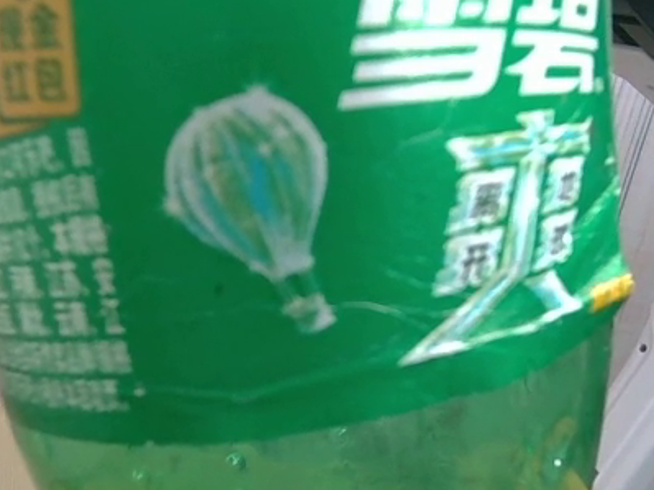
Prompt: Need depth of the spot at <607, 480> from the camera. Give it in meters. No need to be exact.
Response: 0.39 m

Prompt: Checking: how far is the spot at <600, 471> from my camera right now, in meters? No need to be exact.
Response: 0.39 m

Prompt: What's the depth of the spot at <622, 387> in this frame, in meters? No need to be exact.
Response: 0.40 m

Prompt: Quick one: the spot at <640, 381> or the spot at <638, 294>, which is farther out from the camera?
Response: the spot at <638, 294>

Prompt: Kindly provide the distance between the spot at <640, 381> and the spot at <607, 480>. Give it in meters. No need to be exact.
Response: 0.07 m

